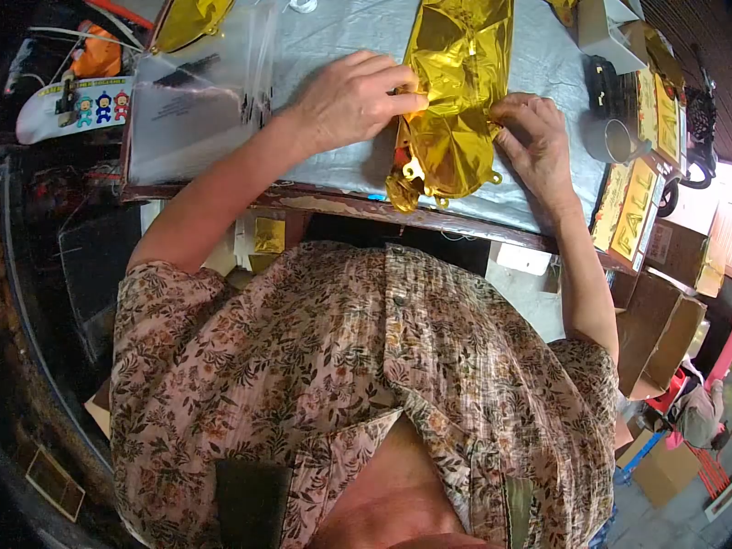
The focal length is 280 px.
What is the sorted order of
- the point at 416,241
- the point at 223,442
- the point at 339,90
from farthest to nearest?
the point at 416,241 → the point at 339,90 → the point at 223,442

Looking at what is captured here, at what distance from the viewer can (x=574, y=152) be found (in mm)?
289

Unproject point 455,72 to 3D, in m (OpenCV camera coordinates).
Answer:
(0.102, -0.241, 0.261)

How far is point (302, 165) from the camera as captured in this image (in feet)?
0.989

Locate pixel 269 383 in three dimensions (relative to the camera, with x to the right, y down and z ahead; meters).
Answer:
(-0.070, 0.078, 0.186)

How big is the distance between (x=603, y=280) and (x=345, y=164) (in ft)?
1.149

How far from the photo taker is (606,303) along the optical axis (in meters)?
0.256

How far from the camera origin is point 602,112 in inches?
10.12

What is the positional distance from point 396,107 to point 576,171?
0.276 metres

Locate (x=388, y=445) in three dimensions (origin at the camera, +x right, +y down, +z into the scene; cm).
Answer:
(1.4, 11.5, 16.5)

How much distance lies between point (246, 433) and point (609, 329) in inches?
15.89

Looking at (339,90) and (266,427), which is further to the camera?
(339,90)

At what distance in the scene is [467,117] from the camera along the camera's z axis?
28.1cm

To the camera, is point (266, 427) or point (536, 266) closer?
point (266, 427)

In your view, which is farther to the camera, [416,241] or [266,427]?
[416,241]

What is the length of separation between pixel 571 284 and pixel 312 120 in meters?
0.353

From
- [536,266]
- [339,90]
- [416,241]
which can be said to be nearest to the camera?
[339,90]

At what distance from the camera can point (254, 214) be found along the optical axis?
0.914 m

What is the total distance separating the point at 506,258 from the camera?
92.1cm

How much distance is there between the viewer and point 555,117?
23.1 cm

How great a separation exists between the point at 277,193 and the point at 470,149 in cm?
22.6

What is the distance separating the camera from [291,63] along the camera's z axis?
0.262 m

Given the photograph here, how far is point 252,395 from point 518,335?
0.279 m
